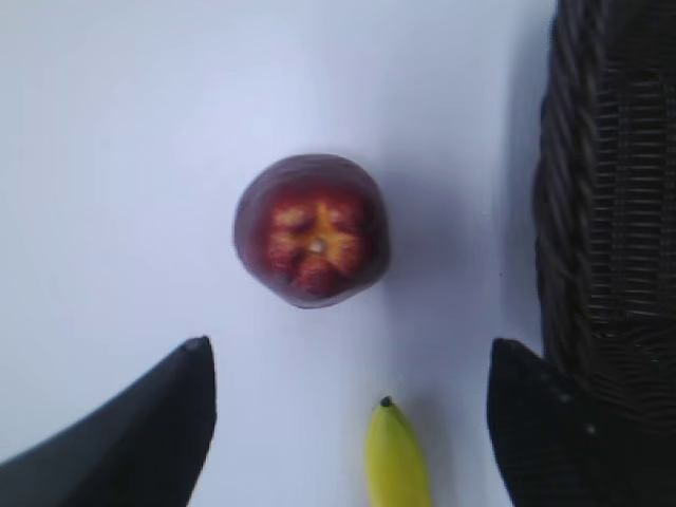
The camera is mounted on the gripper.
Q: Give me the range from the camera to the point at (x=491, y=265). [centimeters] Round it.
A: 26 cm.
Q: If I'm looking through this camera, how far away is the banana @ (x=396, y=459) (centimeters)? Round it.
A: 25 cm.
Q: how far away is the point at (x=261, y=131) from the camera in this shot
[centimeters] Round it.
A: 25 cm.
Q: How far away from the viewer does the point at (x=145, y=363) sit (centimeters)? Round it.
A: 27 cm.
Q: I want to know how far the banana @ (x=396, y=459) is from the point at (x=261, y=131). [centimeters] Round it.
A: 17 cm.
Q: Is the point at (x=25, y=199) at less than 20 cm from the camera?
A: No.
